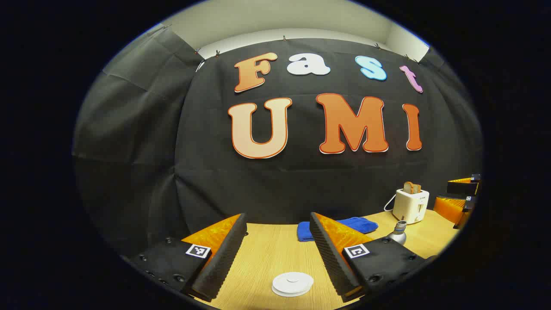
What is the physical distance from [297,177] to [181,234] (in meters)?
0.77

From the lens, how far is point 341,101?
0.56 meters

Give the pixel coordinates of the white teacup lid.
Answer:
(292,284)

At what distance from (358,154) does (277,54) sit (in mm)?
844

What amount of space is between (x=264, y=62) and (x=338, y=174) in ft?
2.80

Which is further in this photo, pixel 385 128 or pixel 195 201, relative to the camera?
pixel 195 201

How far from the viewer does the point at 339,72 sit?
0.57m

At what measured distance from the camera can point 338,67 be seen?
0.57m

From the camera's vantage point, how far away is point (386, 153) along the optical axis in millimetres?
510

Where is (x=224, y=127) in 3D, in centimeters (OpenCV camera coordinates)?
(-26.9, -18.3, 67.7)

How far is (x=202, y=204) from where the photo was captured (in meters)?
0.66

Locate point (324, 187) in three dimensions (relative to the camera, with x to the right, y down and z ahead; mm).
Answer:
(232, 156, 612)

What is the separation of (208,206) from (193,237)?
0.71 m

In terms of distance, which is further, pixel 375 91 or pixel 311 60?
pixel 311 60

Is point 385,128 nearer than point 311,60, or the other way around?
point 385,128

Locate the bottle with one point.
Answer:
(400, 232)

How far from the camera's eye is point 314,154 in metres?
0.61

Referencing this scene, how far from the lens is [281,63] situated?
0.65m

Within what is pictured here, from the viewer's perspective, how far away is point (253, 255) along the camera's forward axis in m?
0.37
